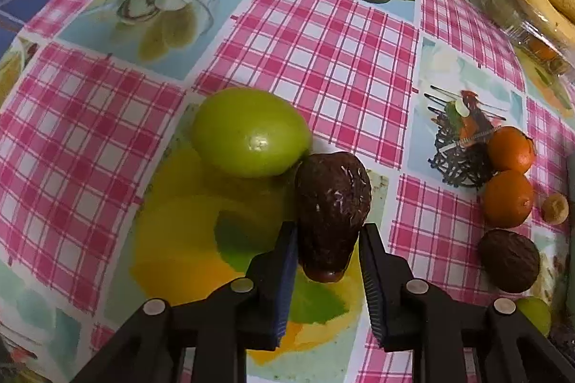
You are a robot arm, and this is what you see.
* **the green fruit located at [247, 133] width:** 3.6 cm.
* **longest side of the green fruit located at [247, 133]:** 5.1 cm.
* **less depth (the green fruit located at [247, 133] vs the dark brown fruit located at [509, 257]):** The green fruit.
